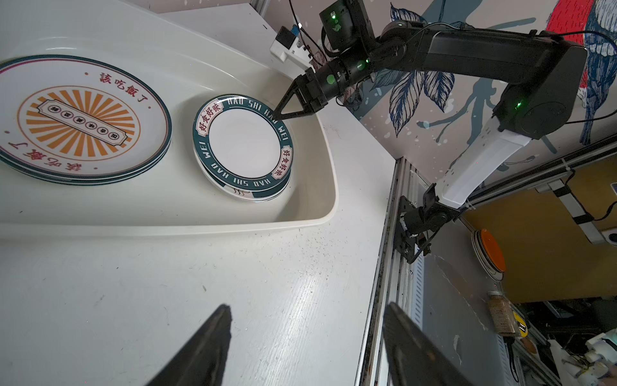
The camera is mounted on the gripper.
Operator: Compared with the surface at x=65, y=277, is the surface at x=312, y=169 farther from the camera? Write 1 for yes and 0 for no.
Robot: 1
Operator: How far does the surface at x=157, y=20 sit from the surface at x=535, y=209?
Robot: Roughly 120.8cm
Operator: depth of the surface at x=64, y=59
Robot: Roughly 29.1cm
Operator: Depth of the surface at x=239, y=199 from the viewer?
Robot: Roughly 38.0cm
